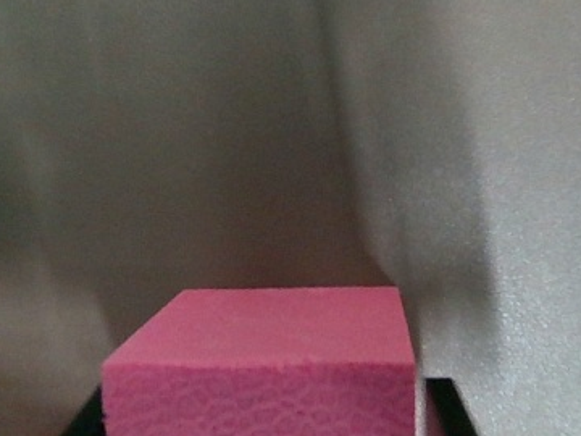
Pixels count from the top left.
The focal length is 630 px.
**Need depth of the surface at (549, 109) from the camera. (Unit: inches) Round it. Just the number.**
6

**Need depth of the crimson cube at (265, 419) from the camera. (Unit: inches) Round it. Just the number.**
5

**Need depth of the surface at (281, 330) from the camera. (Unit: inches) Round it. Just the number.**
5

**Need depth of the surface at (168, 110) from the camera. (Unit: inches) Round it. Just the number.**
7

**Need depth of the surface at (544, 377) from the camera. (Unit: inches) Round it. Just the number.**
7

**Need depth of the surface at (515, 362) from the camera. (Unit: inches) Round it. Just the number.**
7

